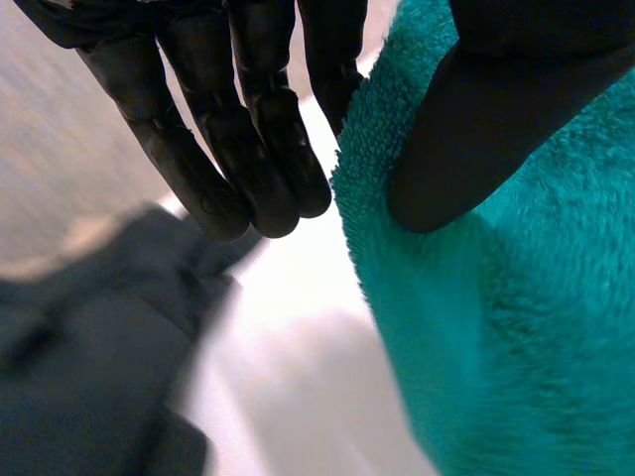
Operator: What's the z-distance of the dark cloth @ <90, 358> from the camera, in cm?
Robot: 22.1 centimetres.
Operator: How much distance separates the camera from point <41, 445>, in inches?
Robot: 6.9 inches.
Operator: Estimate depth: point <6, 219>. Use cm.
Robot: 50.5 centimetres.
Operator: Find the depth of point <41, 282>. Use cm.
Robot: 31.6 centimetres.
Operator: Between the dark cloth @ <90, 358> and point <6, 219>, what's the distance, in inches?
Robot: 16.1 inches.
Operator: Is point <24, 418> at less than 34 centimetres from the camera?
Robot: Yes.
